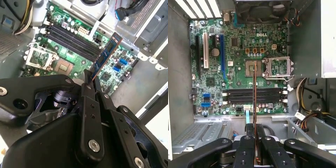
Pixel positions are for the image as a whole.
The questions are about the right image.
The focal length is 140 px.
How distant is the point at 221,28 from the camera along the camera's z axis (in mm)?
346

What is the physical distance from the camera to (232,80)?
35.4 centimetres

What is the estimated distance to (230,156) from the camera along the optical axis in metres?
0.103

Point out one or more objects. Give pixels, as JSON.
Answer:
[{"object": "cables", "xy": [302, 90]}]

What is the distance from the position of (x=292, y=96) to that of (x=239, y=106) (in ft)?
0.473

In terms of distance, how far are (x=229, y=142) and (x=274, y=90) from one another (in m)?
0.261

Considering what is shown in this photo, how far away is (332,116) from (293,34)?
222 mm

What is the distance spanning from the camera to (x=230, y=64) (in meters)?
0.351

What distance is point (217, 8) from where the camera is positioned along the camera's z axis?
29.8 cm

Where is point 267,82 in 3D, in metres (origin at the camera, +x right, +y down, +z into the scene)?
(0.040, -0.005, 0.359)

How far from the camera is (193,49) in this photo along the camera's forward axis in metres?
0.341

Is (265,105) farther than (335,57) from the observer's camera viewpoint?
Yes

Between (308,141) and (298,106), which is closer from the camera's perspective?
(308,141)

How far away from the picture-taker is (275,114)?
1.226ft

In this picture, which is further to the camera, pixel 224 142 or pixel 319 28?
pixel 319 28

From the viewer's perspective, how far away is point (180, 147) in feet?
0.740

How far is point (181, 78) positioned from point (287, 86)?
0.260 m

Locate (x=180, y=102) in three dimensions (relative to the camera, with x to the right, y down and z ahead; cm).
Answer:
(-15.5, 4.0, 28.9)
